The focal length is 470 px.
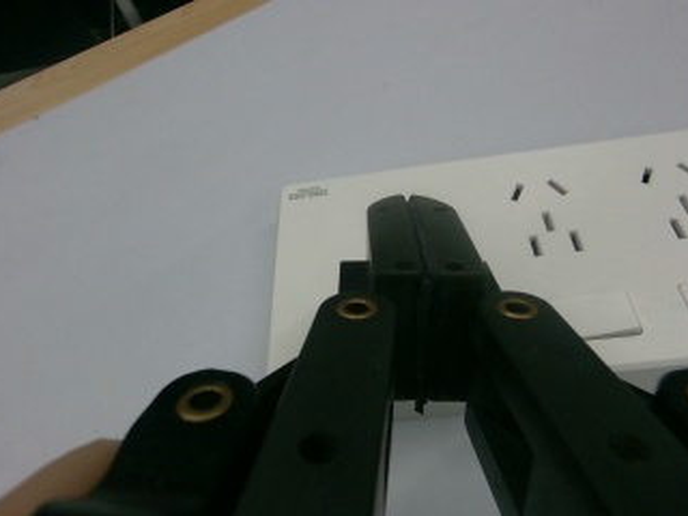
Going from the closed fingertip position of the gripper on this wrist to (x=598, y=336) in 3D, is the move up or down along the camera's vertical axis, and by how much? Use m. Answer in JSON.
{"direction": "down", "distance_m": 0.021}

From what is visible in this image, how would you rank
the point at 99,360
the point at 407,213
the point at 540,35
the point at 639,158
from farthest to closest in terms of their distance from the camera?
the point at 540,35 → the point at 99,360 → the point at 639,158 → the point at 407,213

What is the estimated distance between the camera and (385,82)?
0.26m

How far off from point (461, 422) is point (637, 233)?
84 millimetres

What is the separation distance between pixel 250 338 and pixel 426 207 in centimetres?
9.0

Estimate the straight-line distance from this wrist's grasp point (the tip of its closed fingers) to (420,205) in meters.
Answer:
0.02

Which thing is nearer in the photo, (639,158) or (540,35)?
(639,158)

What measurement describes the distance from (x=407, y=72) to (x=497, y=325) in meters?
0.22

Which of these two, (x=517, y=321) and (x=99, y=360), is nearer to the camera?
(x=517, y=321)

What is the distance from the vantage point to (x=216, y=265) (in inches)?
8.01

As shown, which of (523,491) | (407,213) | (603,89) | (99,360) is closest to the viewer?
(523,491)

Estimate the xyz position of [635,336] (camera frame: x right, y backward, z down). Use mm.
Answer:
(84, -128, 23)

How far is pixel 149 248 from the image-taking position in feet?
0.71

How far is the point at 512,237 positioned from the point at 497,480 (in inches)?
3.78

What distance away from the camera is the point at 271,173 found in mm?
231

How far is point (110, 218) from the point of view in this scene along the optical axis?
0.23 m

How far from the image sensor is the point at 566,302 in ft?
0.45

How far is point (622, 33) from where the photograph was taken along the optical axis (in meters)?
0.24

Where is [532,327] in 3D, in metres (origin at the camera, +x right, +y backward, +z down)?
(0.030, -0.073, 0.011)

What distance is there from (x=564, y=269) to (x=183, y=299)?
146mm

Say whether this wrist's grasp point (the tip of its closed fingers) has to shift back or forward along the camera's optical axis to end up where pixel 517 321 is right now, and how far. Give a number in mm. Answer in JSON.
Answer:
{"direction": "back", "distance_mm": 36}

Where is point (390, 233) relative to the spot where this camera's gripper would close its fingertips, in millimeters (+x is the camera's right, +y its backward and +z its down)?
(-7, 5, -8)

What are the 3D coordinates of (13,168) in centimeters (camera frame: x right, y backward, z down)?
(-18.8, -27.7, -5.1)

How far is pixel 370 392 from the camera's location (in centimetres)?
6.1

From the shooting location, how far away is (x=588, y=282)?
14.0 cm

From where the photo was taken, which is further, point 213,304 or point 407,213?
point 213,304
